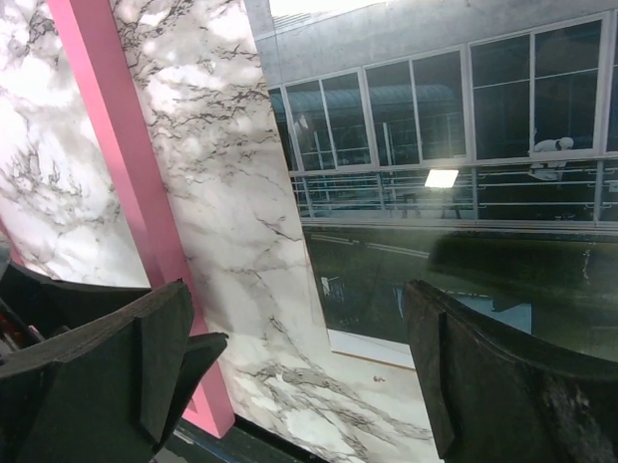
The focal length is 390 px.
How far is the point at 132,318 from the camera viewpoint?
10.1 cm

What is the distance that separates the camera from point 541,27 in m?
0.11

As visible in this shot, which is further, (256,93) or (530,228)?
(256,93)

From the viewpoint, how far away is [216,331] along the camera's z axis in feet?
0.95

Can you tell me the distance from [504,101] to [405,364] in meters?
0.13

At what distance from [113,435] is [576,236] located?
0.478 ft

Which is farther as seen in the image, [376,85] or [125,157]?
[125,157]

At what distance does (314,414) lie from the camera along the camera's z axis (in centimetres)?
26.9

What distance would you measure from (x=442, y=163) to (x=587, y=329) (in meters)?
0.08

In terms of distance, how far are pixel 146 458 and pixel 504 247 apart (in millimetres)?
134

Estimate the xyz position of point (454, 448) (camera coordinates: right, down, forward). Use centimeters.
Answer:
(3.7, 5.5, 9.7)

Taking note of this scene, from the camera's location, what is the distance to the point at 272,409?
0.977ft

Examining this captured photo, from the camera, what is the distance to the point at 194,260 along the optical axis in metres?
0.26

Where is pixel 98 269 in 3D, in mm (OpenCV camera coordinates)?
(-192, 35, 356)

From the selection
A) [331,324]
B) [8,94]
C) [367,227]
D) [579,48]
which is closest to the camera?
[579,48]

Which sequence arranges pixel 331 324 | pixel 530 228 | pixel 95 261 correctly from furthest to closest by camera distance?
pixel 95 261 > pixel 331 324 > pixel 530 228

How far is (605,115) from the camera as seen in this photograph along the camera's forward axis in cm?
10.9

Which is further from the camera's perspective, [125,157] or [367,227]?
[125,157]

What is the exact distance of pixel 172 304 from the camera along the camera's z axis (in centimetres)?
12.6

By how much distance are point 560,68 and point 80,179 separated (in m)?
0.31

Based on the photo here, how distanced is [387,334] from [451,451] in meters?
0.09

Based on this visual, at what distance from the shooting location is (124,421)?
0.09 metres

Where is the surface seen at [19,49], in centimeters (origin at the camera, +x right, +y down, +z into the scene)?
(-19.6, -12.3, 26.5)
